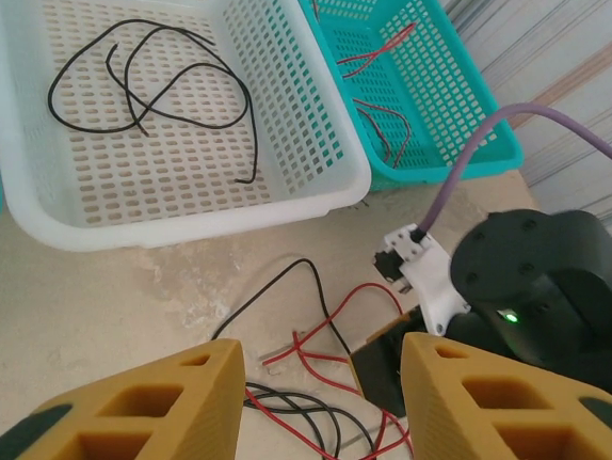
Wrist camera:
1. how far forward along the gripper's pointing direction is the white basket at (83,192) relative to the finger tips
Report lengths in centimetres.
23.6 cm
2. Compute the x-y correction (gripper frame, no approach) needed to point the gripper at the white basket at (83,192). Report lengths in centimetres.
left by 19.2 cm; down by 7.0 cm
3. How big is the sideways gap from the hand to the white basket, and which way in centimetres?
left by 19.2 cm
